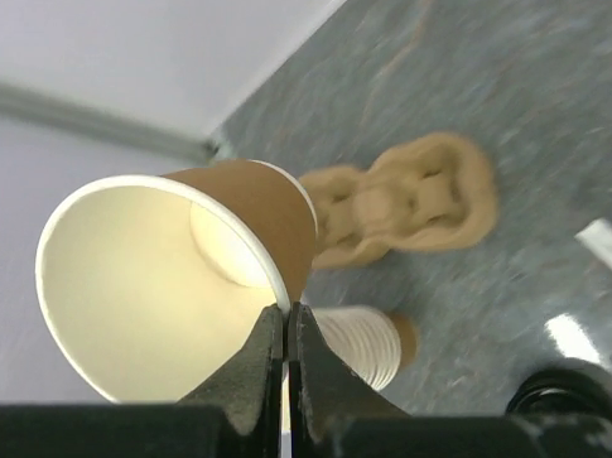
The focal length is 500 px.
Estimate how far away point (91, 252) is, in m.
0.173
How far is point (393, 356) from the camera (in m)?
0.492
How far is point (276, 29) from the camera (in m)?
0.658
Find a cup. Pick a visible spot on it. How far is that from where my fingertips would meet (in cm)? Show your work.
Where the fingertips would meet: at (288, 312), depth ≈ 14.9 cm
Cup: at (158, 270), depth ≈ 20.2 cm
Ahead = object depth − fingertip depth = 20.2 − 14.9 = 5.3 cm
Right of the fingertips ≈ -5.4 cm
Down from the fingertips ≈ -1.0 cm
Total distance = √(ahead² + right² + down²) = √(5.3² + (-5.4)² + (-1.0)²) = 7.6 cm
